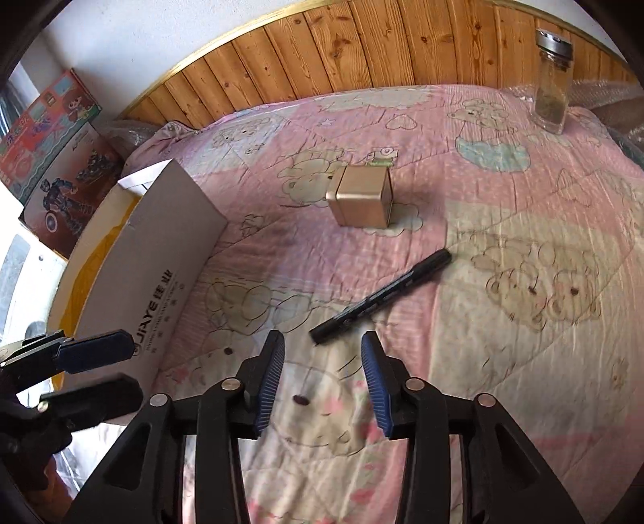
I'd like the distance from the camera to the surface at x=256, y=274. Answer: 25.5 centimeters.
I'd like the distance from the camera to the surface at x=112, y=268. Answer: The surface at x=112, y=268 sits about 17.3 centimeters away.
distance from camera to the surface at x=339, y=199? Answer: That's 21.6 centimeters.
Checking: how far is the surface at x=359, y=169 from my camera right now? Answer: Roughly 21.9 centimeters.
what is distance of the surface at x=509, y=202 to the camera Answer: About 20.1 centimeters.
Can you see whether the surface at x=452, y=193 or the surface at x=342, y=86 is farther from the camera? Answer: The surface at x=342, y=86 is more distant.
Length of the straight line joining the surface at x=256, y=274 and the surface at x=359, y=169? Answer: Roughly 15.0 centimeters.
